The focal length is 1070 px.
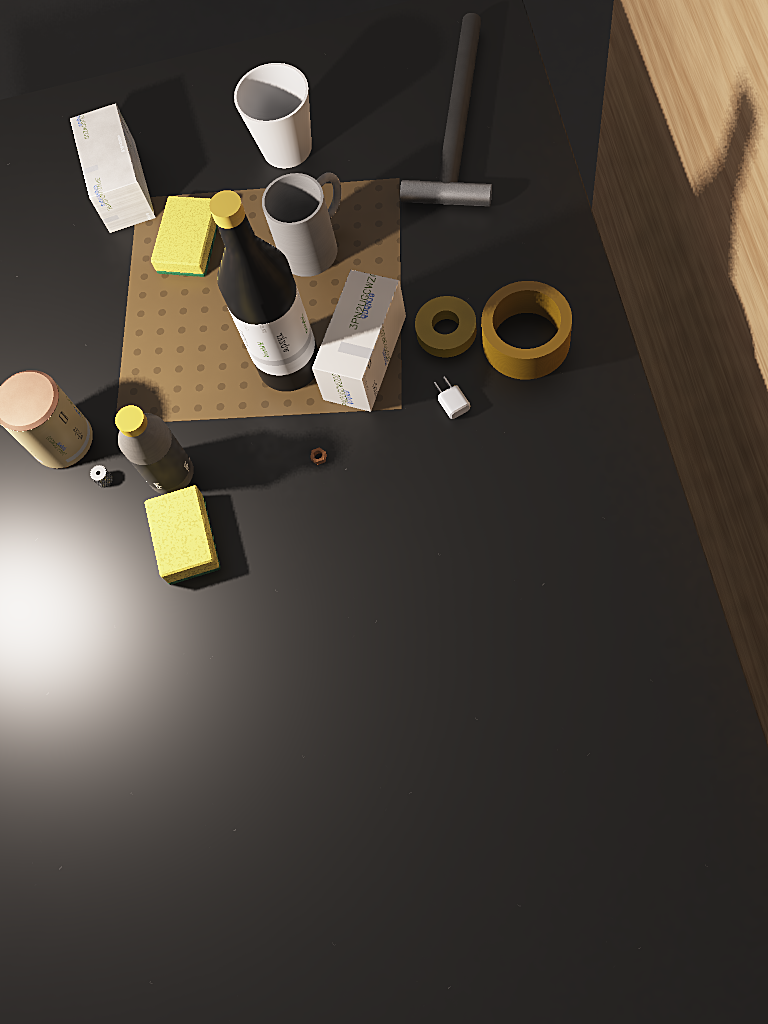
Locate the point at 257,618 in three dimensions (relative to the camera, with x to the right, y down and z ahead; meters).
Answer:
(-0.137, 0.115, 1.156)

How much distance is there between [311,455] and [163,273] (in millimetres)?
325

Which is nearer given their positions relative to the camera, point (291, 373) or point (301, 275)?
point (291, 373)

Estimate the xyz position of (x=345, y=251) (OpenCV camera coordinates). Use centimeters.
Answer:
(-4.7, -32.0, 131.3)

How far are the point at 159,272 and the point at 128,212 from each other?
0.089 meters

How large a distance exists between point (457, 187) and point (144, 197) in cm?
38.8

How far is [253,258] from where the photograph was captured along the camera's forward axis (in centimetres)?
104.4

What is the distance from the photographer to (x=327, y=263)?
129.9cm

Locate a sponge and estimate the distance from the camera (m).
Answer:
(185, 237), 1.315 m

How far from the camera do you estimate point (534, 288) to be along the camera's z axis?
1.209 m

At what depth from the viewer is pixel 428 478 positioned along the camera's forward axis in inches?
46.95

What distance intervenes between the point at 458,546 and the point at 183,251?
50.5cm

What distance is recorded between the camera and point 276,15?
2.401 meters

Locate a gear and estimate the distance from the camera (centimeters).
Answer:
[101, 476], 121.7 centimeters

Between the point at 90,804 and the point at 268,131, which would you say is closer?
the point at 90,804

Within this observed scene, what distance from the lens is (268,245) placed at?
1.067m

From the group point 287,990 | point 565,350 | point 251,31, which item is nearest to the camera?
point 287,990

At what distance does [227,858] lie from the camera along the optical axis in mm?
1069

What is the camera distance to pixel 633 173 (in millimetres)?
1636
